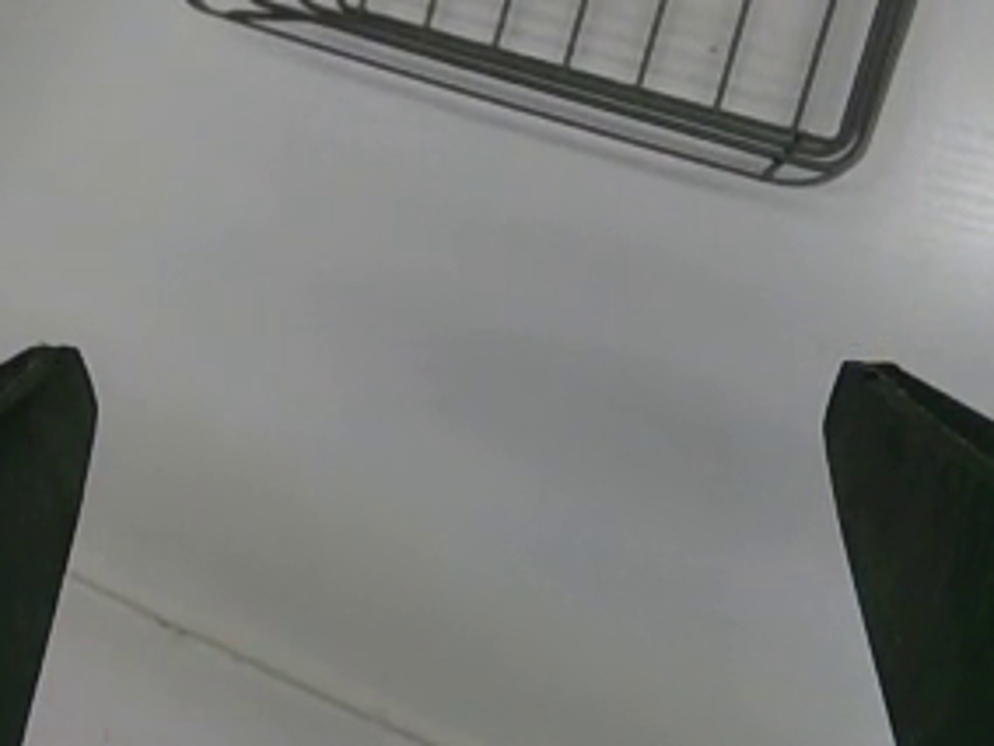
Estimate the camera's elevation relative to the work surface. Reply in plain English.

It's 516 mm up.

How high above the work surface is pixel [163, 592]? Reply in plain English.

Its height is 0 mm.

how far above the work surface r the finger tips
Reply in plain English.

The drop is 377 mm.

